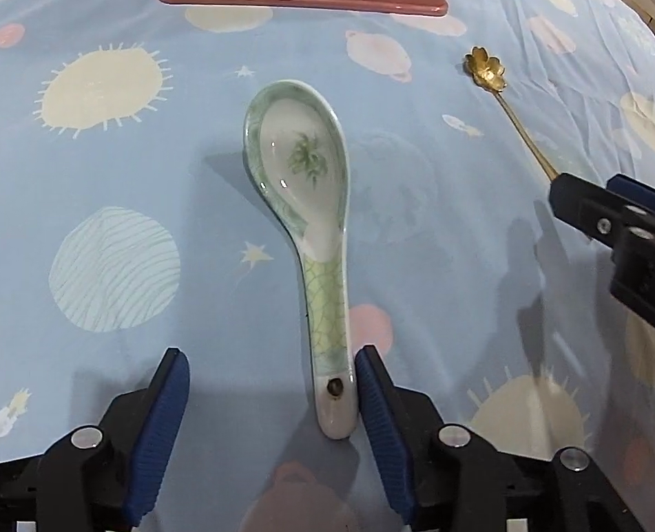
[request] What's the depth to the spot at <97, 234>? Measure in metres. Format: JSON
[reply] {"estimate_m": 0.135}
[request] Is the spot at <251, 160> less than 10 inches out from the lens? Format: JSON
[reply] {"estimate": true}
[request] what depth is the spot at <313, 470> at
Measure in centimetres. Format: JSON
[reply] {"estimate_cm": 11.5}
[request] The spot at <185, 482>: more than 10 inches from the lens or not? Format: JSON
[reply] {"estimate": false}
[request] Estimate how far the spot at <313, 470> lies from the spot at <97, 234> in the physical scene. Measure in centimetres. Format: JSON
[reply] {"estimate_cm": 10.8}
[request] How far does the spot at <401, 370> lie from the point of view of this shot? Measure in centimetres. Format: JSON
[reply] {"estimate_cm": 13.3}
